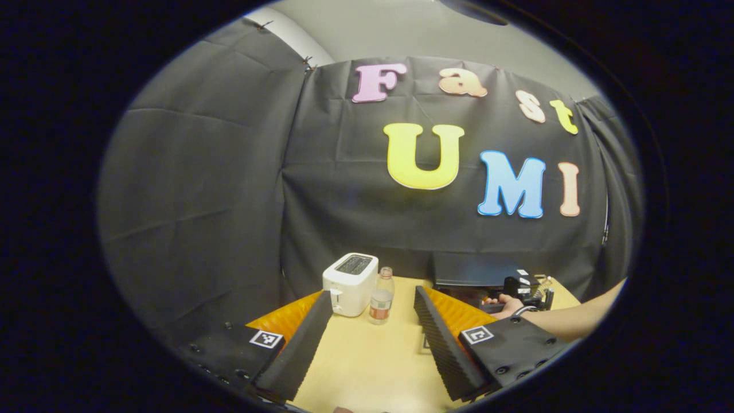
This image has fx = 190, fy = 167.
Taking depth into account, what's the distance between the bottle at column 381, row 296 and the toaster at column 350, row 284? I need it in centimeters. Answer in JSON.
Answer:
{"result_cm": 9.5}
Depth-wise, the oven at column 476, row 275 or the surface at column 381, row 199: which comes first? Answer in JSON.
Answer:
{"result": "oven at column 476, row 275"}
Let me know the depth of the toaster at column 350, row 284. I need it in centimeters. Answer in JSON.
Answer:
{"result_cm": 47.0}
nearer the camera? the surface at column 284, row 82 or the surface at column 358, row 345
Answer in JSON.
Answer:
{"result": "surface at column 358, row 345"}
Which of the surface at column 299, row 322 and the surface at column 352, row 335 is at the front, depth-wise? Answer in JSON.
Answer:
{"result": "surface at column 299, row 322"}
